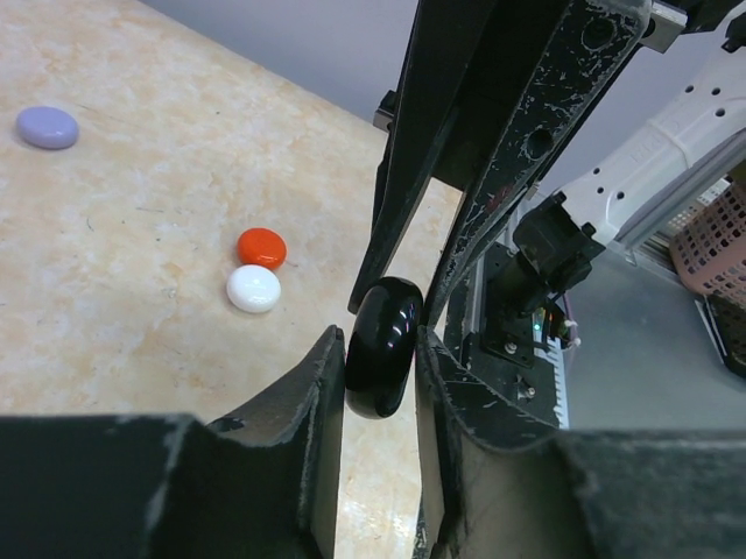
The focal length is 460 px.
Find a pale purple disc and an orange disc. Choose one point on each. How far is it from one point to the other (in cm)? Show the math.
Pale purple disc: pixel (47, 127), depth ≈ 43.4 cm
Orange disc: pixel (261, 247), depth ≈ 44.8 cm
Difference across the image ≈ 23.4 cm
Depth difference = 44.8 - 43.4 = 1.4 cm
Total distance = sqrt(difference across the image^2 + depth difference^2) = sqrt(23.4^2 + 1.4^2) = 23.4 cm
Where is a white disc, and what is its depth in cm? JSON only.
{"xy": [253, 289], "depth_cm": 41.4}
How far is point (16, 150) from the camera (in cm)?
42.4
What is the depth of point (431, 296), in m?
0.16
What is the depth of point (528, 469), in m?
0.04
